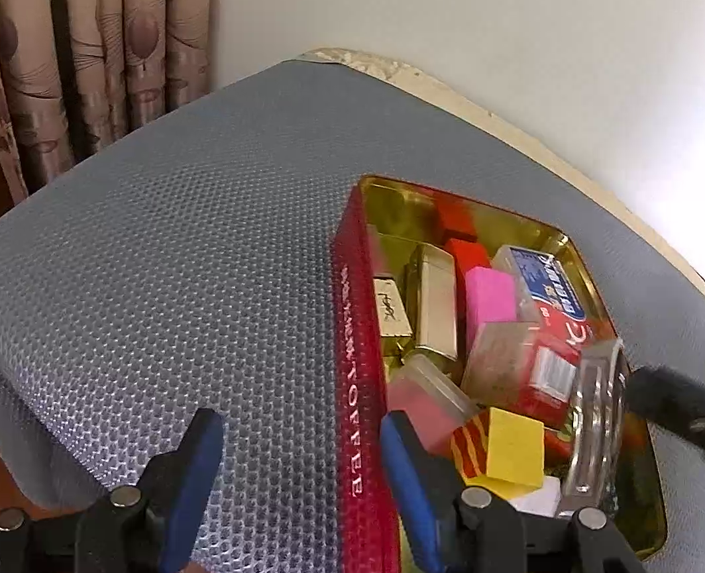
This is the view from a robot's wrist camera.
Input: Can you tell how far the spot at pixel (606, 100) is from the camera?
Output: About 45.0 cm.
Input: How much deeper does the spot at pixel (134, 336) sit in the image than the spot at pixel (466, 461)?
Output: About 4.4 cm.
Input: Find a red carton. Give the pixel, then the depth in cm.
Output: (538, 381), 17.9 cm
